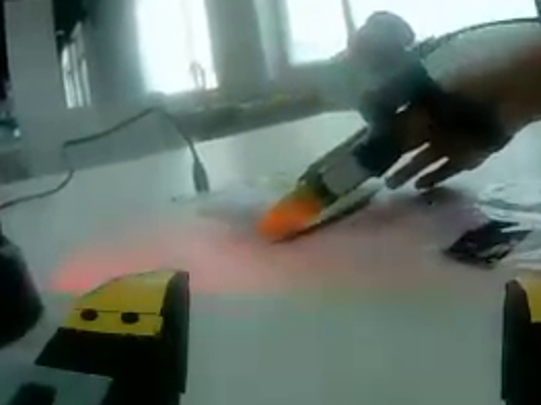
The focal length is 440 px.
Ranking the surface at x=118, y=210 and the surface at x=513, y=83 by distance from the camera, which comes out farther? the surface at x=118, y=210
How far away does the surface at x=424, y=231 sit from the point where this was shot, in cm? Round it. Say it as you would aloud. thirty-one centimetres
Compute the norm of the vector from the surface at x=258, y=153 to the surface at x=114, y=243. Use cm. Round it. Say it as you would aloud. forty centimetres
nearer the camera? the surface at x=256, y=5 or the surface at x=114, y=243 the surface at x=114, y=243
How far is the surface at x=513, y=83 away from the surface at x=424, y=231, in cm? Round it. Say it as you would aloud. fourteen centimetres
